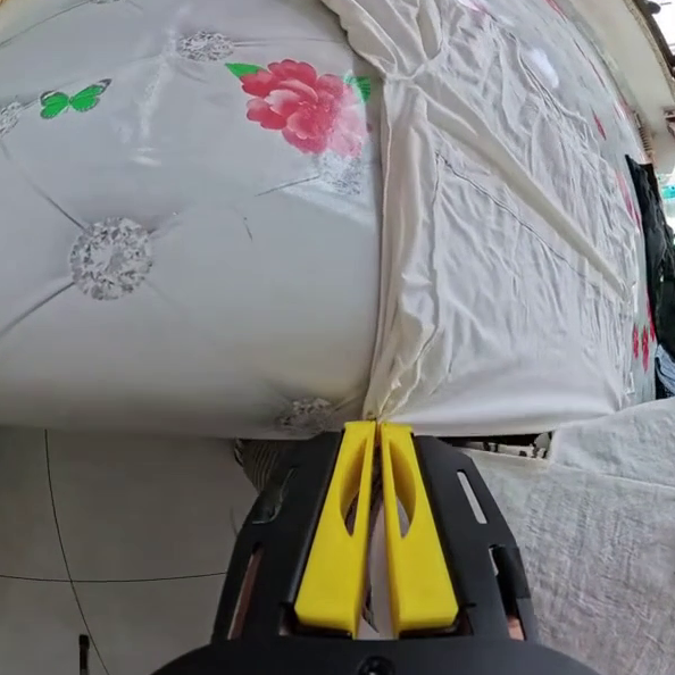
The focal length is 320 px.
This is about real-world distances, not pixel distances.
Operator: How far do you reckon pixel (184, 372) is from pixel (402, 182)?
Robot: about 0.143 m
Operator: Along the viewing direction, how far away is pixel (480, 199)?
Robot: about 0.210 m
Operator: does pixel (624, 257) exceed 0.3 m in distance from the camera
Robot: yes
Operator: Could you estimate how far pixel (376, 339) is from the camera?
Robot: about 0.156 m
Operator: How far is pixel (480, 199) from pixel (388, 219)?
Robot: about 0.098 m
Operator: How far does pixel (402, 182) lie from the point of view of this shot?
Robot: about 0.168 m
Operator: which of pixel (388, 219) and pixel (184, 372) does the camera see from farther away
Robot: pixel (388, 219)
